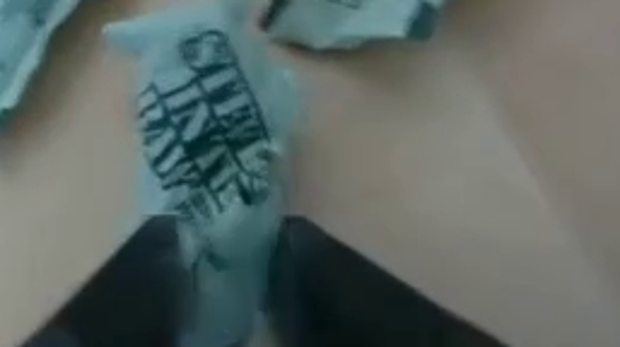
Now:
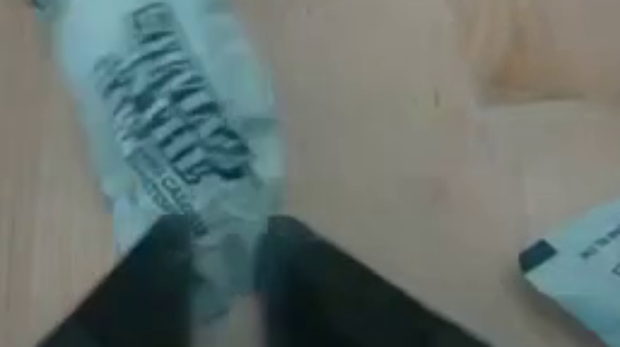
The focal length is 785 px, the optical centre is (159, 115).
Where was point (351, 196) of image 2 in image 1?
out of view
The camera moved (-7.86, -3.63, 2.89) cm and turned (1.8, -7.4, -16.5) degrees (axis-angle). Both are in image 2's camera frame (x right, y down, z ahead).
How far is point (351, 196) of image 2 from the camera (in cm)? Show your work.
In image 1: out of view, so can't triangulate
Depth by eye ≈ 11.5 cm
